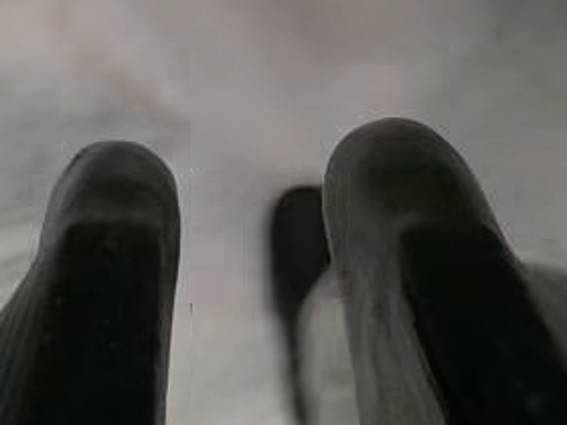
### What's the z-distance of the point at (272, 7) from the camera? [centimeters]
Its depth is about 61.3 cm.

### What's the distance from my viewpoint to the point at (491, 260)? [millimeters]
It's 73 mm away.

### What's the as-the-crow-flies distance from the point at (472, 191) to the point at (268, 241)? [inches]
The distance is about 21.5 in.

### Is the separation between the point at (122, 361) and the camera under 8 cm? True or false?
true

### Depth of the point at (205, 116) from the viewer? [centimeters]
It's about 61.8 cm away.

